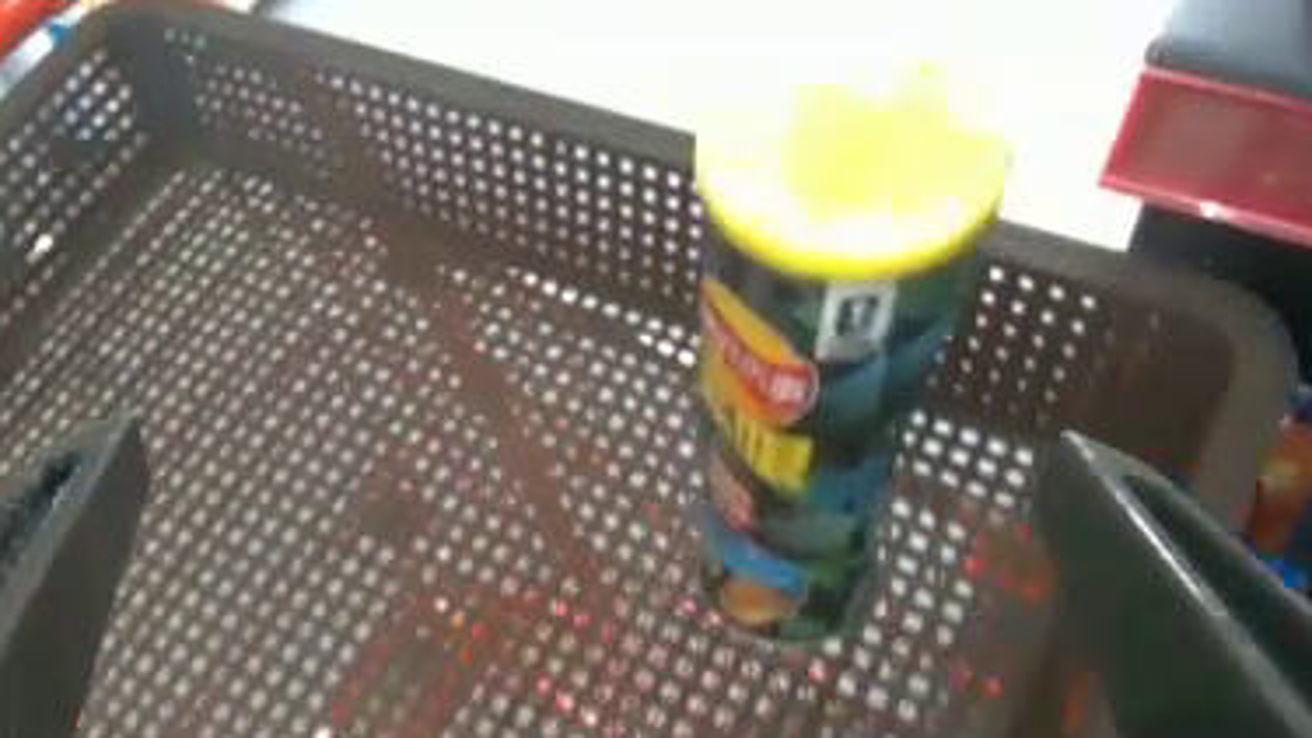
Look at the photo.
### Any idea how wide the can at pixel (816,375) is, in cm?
~6.2 cm.

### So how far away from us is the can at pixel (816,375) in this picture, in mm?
~291 mm.

